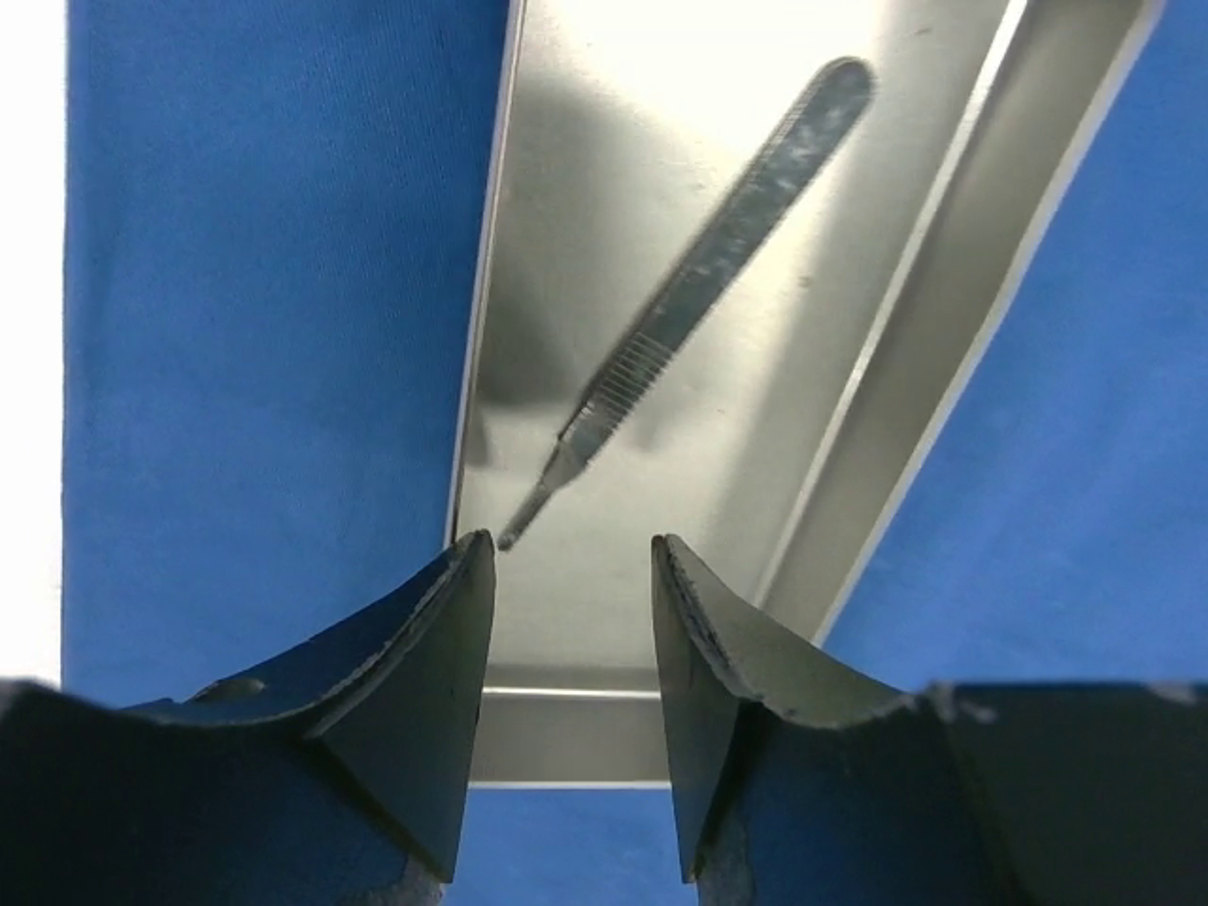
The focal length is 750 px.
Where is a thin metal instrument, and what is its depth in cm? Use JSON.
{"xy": [833, 102], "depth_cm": 12.7}
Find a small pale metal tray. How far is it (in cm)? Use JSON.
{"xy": [778, 444], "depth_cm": 17.2}
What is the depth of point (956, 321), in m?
0.14
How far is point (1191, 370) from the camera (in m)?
0.17
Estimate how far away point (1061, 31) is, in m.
0.12
